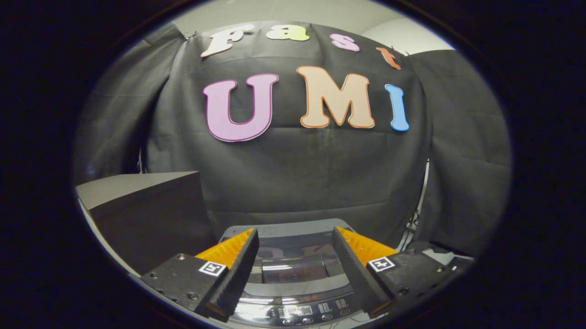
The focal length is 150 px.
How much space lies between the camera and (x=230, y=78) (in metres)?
0.177

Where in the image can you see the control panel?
[297,313]

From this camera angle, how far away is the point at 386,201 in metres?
0.262

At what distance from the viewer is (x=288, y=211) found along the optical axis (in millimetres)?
233

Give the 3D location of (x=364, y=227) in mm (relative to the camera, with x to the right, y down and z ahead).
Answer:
(139, 133, 263)

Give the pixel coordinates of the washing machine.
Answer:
(293, 283)

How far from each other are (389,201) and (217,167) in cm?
32.9

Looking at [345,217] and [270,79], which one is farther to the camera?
[345,217]

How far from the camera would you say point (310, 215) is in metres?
0.239

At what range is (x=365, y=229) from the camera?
0.265 metres

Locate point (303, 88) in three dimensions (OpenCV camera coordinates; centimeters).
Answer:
(1.0, -14.4, 19.6)

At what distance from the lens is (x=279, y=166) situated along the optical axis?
0.716 ft

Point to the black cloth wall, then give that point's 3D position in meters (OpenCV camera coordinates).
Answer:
(302, 178), at (0.009, 0.014, 0.226)

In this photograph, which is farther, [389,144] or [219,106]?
[389,144]

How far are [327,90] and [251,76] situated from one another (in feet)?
0.401

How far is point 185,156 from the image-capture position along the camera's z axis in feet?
0.630

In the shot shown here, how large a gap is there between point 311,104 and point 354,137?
0.090 m

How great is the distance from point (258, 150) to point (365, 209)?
0.224 meters

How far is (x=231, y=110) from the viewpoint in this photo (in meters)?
0.193

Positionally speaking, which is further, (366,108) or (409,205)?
(409,205)
